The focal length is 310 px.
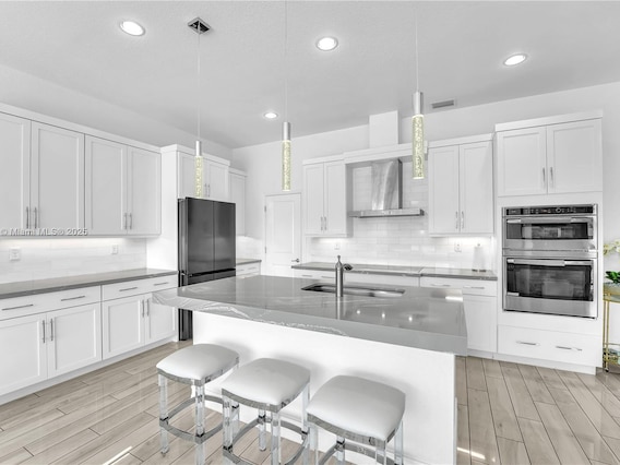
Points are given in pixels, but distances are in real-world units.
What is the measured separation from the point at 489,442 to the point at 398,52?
307cm

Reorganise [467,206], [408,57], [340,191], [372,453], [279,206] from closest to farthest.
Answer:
[372,453] < [408,57] < [467,206] < [340,191] < [279,206]

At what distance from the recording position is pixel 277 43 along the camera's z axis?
2617 millimetres

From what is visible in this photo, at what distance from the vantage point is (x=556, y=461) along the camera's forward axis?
1940 mm

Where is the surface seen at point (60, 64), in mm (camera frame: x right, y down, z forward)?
(-2340, -1570, 2840)

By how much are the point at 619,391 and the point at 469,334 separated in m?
1.21

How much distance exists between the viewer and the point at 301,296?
6.68ft

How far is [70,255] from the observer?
11.0 ft

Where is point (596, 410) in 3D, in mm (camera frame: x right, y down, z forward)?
(2189, 1367, 2502)

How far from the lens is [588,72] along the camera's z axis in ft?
10.7

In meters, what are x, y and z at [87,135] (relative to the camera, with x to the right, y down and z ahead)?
(-2.34, -1.02, 3.20)

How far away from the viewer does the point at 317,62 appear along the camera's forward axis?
115 inches

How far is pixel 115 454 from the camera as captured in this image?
191 centimetres

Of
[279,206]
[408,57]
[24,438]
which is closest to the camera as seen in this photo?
[24,438]

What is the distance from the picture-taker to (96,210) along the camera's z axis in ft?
10.9

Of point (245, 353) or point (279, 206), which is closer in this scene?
point (245, 353)

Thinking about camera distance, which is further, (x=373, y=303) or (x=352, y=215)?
(x=352, y=215)

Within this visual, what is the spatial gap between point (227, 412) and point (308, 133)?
423cm

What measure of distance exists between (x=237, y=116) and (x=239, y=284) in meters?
2.67

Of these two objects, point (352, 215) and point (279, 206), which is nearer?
point (352, 215)

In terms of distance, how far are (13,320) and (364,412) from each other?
112 inches

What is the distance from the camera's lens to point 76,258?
3410 mm

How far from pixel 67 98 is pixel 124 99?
0.56m
